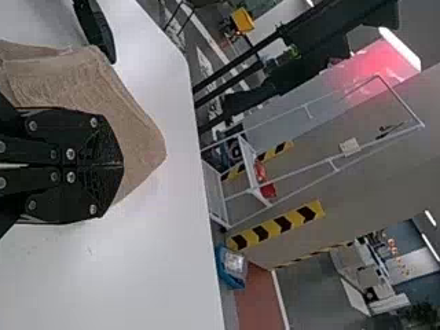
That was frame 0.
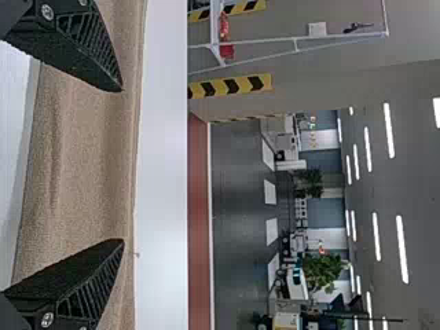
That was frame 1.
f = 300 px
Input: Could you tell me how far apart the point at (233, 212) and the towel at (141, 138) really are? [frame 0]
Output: 2.11 m
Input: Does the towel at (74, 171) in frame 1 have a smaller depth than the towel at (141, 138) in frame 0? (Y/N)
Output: Y
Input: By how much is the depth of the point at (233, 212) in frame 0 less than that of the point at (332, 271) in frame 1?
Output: 5.53 m
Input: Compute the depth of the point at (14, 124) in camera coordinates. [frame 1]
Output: 0.26 m
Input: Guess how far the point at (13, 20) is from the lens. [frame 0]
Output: 0.38 m
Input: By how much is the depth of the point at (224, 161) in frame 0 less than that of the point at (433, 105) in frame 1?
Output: 0.85 m
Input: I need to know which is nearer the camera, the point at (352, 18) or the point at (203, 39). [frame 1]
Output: The point at (352, 18)
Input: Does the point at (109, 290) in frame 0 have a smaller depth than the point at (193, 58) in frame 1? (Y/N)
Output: Y
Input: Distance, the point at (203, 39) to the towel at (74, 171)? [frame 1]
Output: 2.33 m
